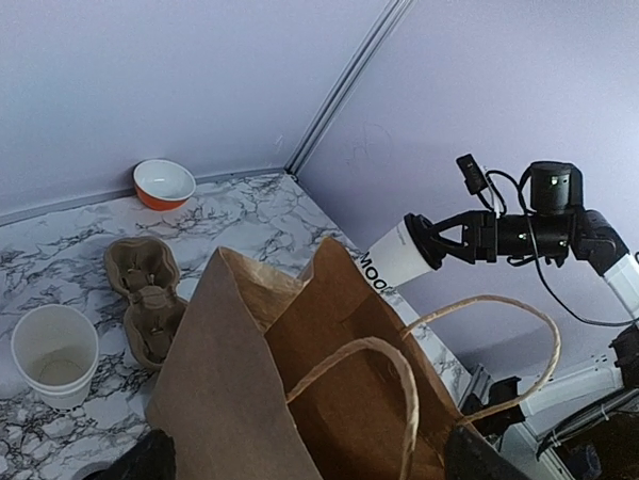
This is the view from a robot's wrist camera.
From the end effector fingertips to the lidless white cup at 55,344 it is 14.2 inches.
